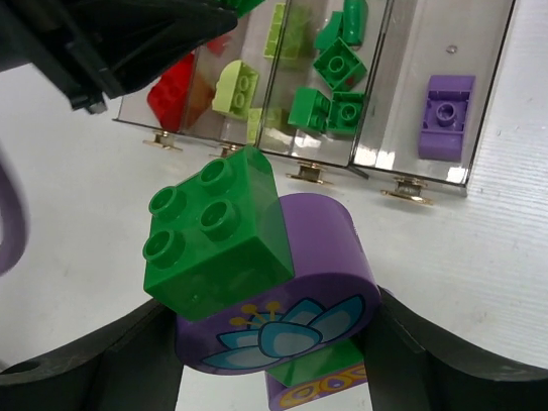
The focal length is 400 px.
Counting objects from the left edge of the photo, would the purple brick at x=450, y=92 be counted before the green brick at x=342, y=354?
=> no
To crop this photo so the green block at x=217, y=248 is cut out but the green brick at x=342, y=354 stays in, which side should be trimmed: left or right?
=> left
Does the green block at x=217, y=248 miss out on being the less distant of it and the green brick at x=342, y=354 from the lens?
=> no
Would moving the green block at x=217, y=248 leftward in the camera view bring it horizontally closer to the purple brick at x=450, y=92?
=> no
If you read the image row by row starting at the bottom edge, which of the purple brick at x=450, y=92 or the green brick at x=342, y=354 comes up first?
=> the green brick
